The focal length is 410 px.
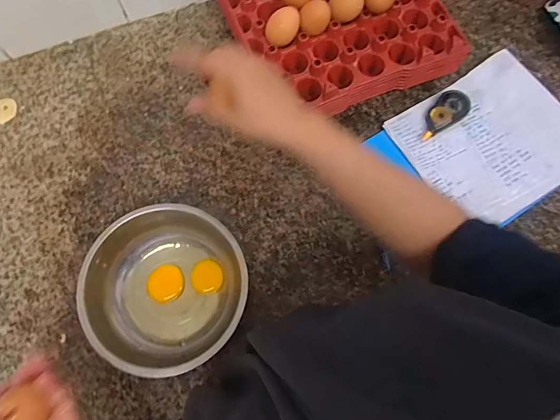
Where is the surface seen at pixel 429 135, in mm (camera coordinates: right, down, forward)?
(223, -111, 620)

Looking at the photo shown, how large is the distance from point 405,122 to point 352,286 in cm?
26.2

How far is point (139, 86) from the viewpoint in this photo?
650mm

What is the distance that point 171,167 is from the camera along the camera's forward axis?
0.611 m

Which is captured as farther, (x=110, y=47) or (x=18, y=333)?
(x=110, y=47)

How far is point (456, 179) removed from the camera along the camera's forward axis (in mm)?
606

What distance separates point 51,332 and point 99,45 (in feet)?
1.517

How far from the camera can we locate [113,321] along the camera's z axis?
1.650ft

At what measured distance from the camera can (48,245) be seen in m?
0.572

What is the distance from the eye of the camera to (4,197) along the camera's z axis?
59.2 cm

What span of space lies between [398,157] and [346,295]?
8.66 inches

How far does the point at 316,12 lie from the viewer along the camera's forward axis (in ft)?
1.835

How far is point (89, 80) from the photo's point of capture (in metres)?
0.655

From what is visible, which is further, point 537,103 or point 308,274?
point 537,103

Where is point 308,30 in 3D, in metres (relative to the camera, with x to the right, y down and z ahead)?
(0.039, -0.250, 0.572)

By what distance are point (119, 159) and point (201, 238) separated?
0.190 metres

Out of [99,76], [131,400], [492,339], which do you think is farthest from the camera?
[99,76]

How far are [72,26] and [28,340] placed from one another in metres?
0.490

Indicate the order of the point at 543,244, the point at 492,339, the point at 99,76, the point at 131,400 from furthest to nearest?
the point at 99,76
the point at 543,244
the point at 131,400
the point at 492,339

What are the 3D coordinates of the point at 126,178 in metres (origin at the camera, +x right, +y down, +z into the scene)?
(-0.231, -0.047, 0.605)

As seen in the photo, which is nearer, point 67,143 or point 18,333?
point 18,333

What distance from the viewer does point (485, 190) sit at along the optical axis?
0.603 metres

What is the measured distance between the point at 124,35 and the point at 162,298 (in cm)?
44.7
